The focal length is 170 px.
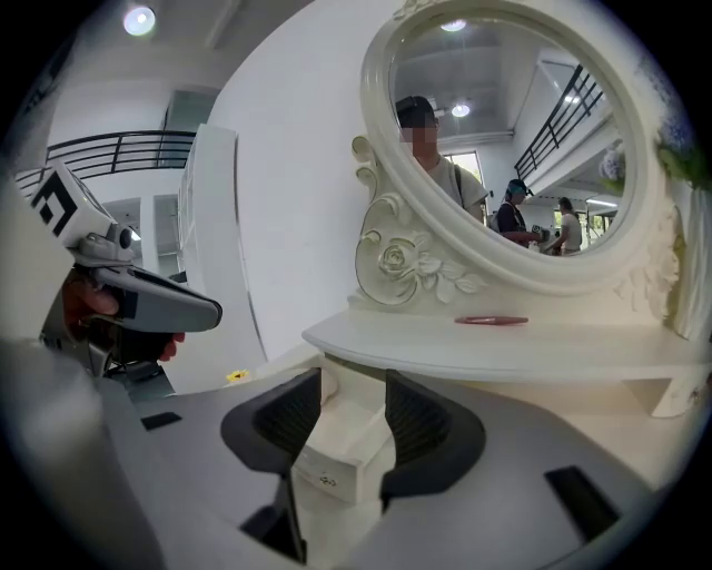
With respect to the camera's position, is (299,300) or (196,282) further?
(196,282)

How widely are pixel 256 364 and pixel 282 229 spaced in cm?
88.0

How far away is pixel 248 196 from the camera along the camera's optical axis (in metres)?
0.723

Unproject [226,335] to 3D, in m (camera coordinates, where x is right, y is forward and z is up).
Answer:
(-0.726, 0.821, -0.272)

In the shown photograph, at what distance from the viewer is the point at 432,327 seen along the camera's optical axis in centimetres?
22.4

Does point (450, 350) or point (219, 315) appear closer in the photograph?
point (219, 315)

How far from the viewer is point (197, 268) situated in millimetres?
712

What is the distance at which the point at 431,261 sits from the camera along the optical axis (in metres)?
0.240

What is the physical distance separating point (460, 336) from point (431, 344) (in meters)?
0.045

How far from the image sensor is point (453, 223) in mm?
199

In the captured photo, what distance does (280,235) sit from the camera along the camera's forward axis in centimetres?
59.8

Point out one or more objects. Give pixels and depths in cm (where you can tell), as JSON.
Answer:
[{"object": "small white drawer", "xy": [334, 451]}, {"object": "slim pink makeup stick", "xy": [490, 320], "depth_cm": 20.0}]

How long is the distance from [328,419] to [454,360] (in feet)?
0.543

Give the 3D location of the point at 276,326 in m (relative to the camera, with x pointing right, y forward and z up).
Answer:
(-0.378, 0.789, -0.191)

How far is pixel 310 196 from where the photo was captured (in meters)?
0.464

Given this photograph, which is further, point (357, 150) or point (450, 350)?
point (357, 150)

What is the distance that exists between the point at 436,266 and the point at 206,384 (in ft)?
3.974

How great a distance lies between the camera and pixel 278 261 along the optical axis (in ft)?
2.110
